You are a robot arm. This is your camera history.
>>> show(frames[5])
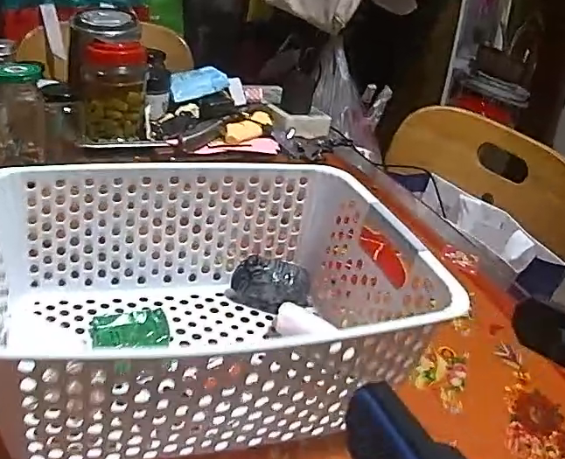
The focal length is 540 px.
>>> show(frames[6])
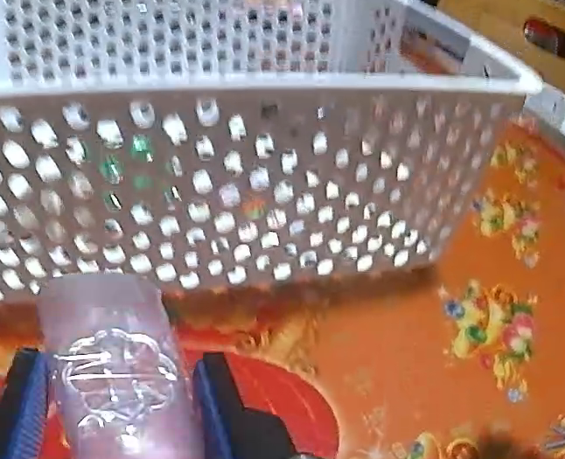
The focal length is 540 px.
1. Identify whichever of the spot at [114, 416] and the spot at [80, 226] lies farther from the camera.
spot at [80, 226]
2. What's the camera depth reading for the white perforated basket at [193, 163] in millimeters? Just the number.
200
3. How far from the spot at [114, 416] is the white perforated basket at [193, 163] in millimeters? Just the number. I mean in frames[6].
118
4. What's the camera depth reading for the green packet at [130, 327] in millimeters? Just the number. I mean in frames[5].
403
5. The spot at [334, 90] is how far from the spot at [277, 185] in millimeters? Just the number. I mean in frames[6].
50
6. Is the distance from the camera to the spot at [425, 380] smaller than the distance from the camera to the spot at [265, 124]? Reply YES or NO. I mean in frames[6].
NO
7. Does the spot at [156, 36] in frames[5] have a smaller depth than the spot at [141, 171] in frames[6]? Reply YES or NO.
NO
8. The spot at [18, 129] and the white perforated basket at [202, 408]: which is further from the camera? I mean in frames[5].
spot at [18, 129]
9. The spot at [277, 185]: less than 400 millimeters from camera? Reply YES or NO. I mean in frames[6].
YES
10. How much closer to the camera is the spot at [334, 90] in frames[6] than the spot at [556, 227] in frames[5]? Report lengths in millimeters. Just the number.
608
